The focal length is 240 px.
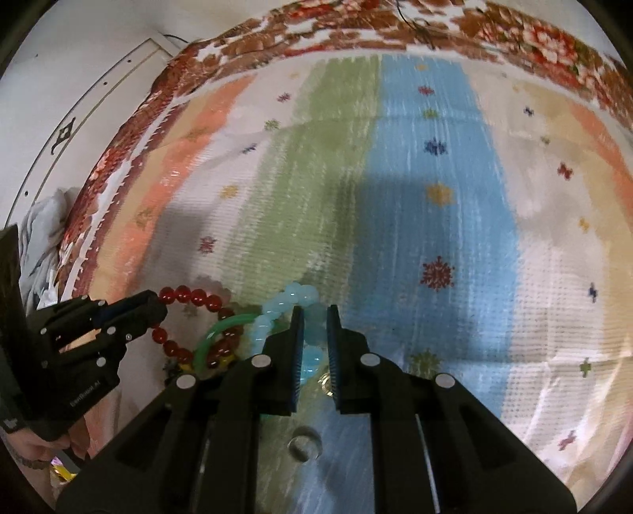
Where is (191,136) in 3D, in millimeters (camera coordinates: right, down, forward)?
(-199, -191, 317)

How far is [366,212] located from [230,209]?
128mm

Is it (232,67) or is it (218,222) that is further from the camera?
(232,67)

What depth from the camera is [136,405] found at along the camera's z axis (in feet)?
0.52

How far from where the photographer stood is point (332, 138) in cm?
22.0

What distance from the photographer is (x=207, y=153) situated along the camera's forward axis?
27.6cm

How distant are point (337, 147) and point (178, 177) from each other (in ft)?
0.69

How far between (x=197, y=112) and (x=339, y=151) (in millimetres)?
335

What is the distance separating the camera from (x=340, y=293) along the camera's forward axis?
0.16 m

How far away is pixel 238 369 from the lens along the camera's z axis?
0.241 feet

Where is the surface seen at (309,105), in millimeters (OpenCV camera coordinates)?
(-8, -186, 259)

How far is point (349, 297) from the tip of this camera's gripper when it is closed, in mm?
35

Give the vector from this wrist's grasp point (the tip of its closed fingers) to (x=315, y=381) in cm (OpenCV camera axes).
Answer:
(-0.2, 4.3, 1.1)

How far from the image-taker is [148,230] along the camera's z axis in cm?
24.9

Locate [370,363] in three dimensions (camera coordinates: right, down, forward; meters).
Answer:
(0.018, 0.037, 0.076)

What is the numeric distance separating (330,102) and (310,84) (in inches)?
2.77

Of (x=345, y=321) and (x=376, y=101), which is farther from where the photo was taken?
(x=376, y=101)

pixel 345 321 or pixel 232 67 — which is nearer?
pixel 345 321

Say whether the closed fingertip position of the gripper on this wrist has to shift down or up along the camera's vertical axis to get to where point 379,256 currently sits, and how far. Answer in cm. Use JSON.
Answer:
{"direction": "up", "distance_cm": 3.6}

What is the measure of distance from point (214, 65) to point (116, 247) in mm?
561

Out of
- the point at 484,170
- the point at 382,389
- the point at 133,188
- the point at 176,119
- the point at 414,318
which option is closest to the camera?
the point at 382,389

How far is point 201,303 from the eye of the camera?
172 mm

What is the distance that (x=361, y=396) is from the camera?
67 millimetres

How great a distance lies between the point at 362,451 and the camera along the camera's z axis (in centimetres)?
11.2

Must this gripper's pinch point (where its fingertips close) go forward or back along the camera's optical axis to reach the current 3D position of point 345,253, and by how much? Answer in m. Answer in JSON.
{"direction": "forward", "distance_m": 0.040}

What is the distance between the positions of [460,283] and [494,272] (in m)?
0.03

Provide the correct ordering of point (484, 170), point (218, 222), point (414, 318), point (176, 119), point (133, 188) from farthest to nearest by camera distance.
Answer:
point (176, 119) > point (133, 188) > point (218, 222) > point (484, 170) > point (414, 318)
